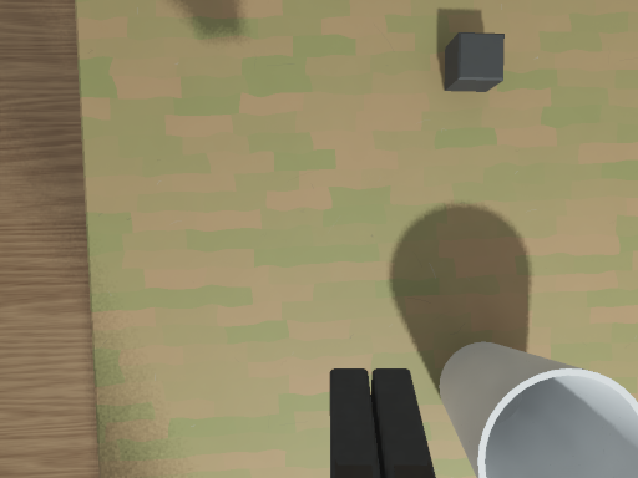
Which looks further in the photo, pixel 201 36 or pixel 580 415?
pixel 201 36

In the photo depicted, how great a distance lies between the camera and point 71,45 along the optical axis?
98.4cm

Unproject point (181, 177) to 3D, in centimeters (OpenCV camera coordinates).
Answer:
(-8.1, -3.6, 28.4)

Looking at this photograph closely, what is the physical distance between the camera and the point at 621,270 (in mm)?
301

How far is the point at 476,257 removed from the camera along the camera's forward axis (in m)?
0.295

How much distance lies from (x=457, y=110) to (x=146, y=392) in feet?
0.828

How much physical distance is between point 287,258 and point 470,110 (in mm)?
142

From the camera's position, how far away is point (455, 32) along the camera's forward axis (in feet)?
0.950

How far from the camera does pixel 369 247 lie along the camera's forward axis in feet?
0.957

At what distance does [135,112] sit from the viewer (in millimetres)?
281

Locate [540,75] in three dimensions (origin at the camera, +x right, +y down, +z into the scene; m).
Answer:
(0.135, -0.100, 0.293)

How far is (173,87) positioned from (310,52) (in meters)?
0.083

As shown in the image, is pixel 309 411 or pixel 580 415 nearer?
pixel 580 415

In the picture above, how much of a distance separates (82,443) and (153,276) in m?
0.926

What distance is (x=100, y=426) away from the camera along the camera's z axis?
0.941 ft

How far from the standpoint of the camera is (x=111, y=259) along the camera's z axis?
0.931 ft

